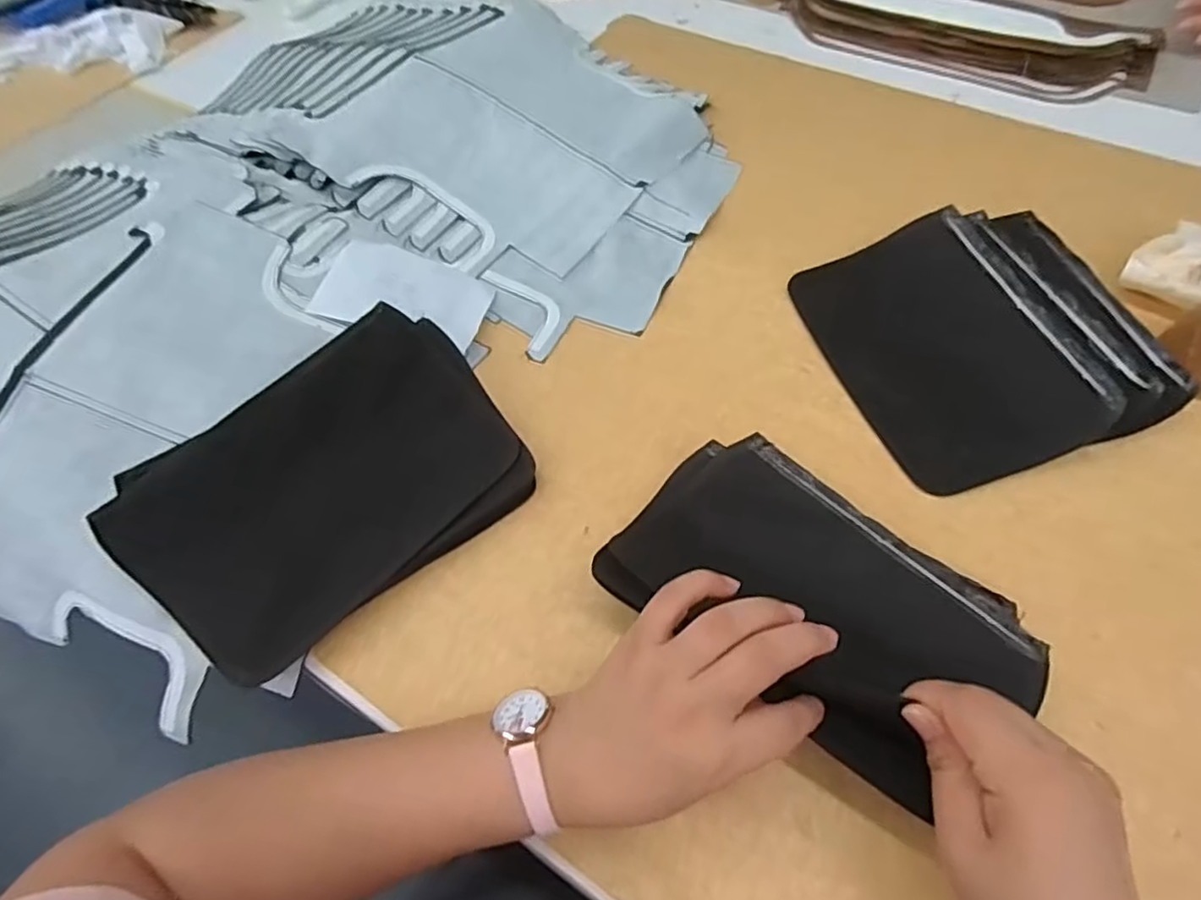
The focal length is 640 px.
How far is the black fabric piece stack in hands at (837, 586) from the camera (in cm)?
36.8
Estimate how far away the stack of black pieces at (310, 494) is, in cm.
40.6
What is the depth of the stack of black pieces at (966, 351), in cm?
49.6
